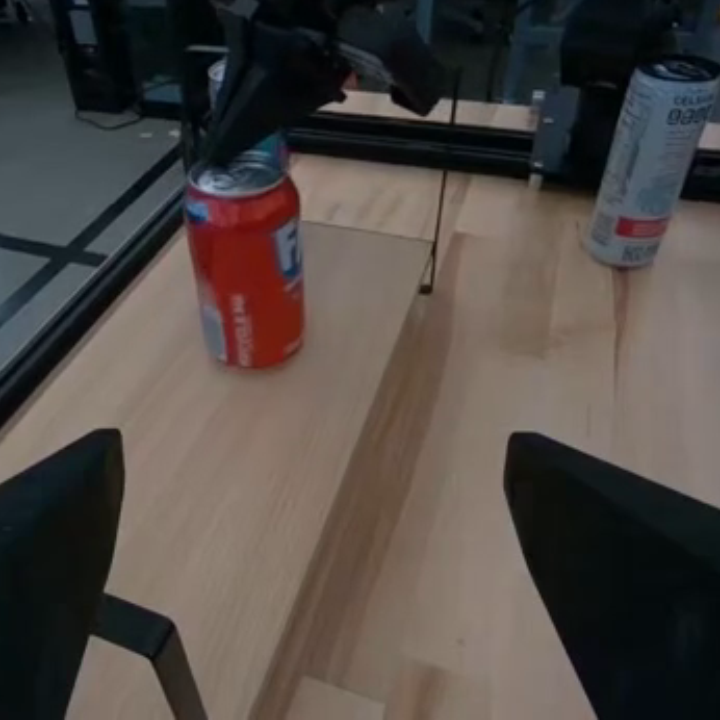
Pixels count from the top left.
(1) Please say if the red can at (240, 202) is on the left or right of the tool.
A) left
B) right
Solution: A
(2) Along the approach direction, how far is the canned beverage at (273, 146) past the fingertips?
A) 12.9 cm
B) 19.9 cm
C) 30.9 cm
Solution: C
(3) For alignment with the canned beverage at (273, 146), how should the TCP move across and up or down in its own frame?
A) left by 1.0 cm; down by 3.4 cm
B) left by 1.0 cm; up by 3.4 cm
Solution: B
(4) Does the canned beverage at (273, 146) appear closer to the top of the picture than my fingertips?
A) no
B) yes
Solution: B
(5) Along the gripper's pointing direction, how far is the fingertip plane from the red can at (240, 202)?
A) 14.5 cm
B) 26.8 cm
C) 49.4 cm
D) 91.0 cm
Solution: B
